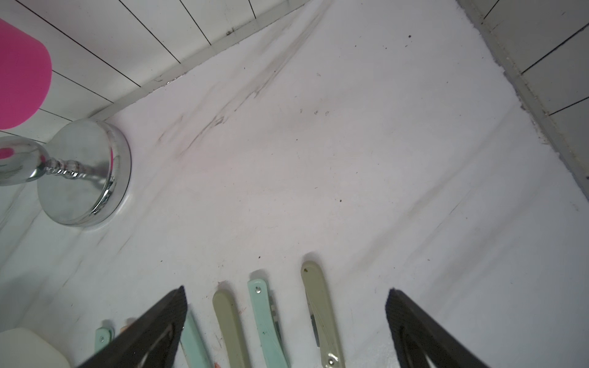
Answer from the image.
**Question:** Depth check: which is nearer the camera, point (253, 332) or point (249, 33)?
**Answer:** Point (253, 332).

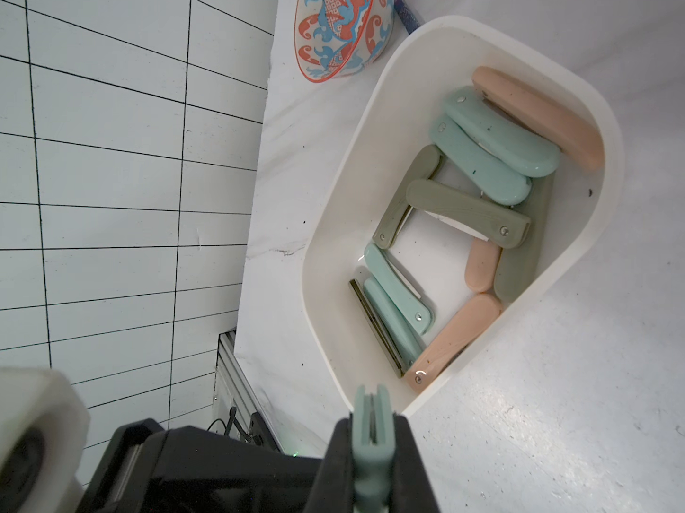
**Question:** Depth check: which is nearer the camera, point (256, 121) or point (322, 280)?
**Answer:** Point (322, 280).

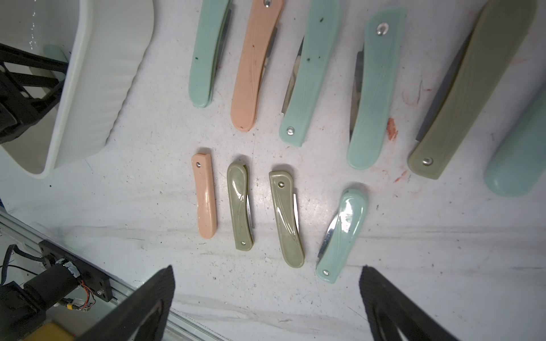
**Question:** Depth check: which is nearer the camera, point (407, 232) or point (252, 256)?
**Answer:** Point (407, 232).

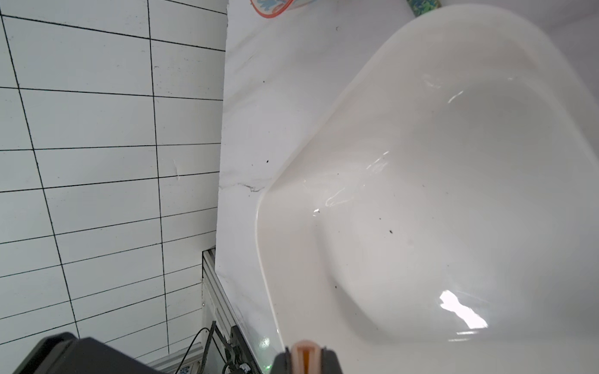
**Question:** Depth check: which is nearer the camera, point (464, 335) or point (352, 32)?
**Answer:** Point (464, 335).

